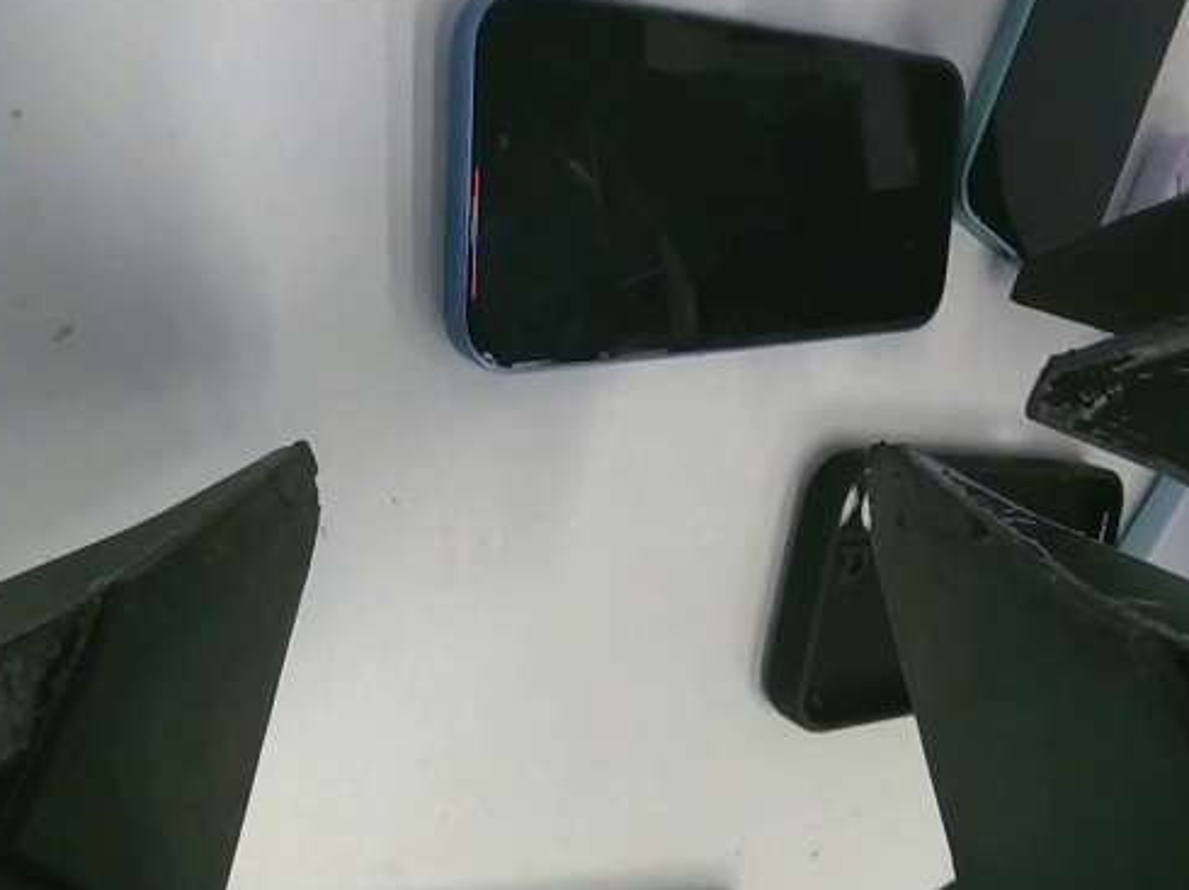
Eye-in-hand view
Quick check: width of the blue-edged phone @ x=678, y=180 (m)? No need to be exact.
About 0.07 m.
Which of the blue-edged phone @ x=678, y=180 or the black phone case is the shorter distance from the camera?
The blue-edged phone is the nearer one.
